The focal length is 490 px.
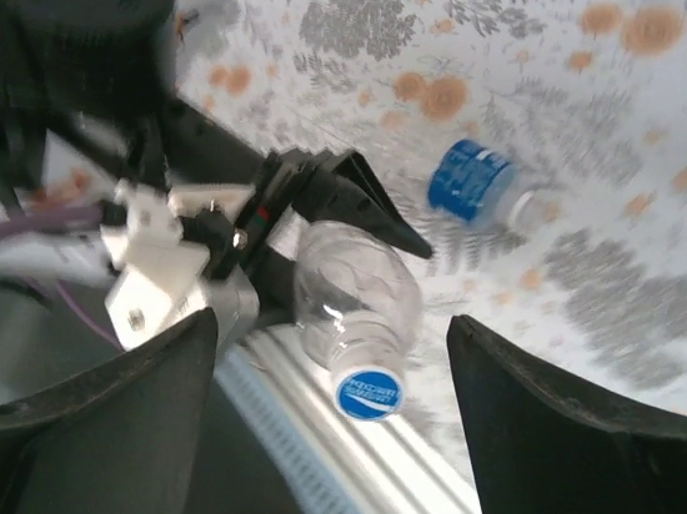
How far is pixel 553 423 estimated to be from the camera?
0.077m

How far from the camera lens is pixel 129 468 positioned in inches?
3.42

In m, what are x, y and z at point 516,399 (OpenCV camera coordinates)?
(0.033, 0.027, 0.092)

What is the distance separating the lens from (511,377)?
0.095m

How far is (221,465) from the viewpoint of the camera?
535mm

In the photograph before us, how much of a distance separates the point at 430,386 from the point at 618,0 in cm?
36.4

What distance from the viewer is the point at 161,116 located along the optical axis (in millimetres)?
231

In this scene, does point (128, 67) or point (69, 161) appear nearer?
point (128, 67)

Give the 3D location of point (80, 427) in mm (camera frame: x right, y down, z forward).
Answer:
(-38, 25, 70)

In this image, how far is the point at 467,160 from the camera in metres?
0.388

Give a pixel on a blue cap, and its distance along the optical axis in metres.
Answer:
[367, 393], 0.189 metres

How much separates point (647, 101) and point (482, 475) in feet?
1.258

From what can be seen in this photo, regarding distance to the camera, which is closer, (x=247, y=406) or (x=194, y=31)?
(x=247, y=406)

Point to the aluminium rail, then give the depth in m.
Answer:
(347, 485), 0.457 m

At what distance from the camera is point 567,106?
416 mm

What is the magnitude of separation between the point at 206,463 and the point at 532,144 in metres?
0.473

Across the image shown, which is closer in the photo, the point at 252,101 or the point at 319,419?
the point at 319,419

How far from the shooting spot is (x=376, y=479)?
1.458 ft

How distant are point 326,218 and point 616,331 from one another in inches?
10.61

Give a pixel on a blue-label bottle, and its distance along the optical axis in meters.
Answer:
(475, 182), 0.382 meters
